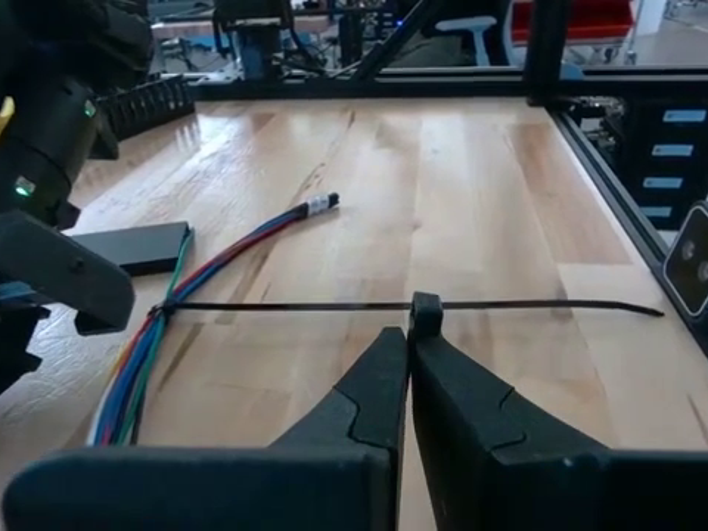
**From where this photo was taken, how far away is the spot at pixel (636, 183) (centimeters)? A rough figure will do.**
62

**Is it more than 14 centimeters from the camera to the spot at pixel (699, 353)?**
Yes.

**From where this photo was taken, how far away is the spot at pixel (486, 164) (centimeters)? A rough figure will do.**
42

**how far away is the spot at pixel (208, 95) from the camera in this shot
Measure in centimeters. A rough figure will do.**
65

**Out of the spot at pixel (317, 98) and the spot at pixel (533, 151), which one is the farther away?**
spot at pixel (317, 98)

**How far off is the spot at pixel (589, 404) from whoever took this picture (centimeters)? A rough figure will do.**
20

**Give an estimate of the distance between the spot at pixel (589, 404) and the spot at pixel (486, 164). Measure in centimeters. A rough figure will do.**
27

